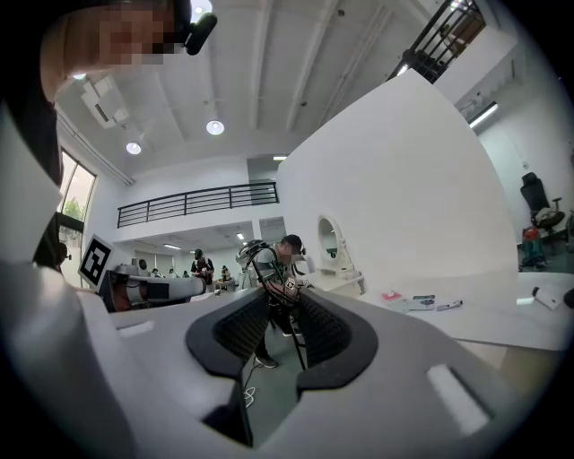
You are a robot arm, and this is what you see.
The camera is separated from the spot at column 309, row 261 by 8.2 ft.
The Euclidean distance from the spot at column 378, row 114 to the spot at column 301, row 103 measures 13.6 ft.
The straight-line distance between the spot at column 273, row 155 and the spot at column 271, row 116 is 4.9 ft.
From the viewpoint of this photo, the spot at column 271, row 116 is 13.9 ft away.
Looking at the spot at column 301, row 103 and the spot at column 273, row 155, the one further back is the spot at column 273, row 155.
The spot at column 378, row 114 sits 2.5 ft from the camera.
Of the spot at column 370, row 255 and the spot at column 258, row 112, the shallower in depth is the spot at column 370, row 255.
